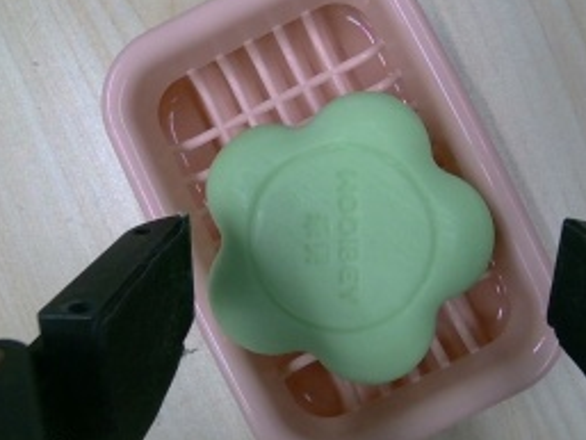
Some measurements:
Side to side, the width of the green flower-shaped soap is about 5.9 centimeters.
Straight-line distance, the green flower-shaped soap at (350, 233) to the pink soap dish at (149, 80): 6.7 centimeters.
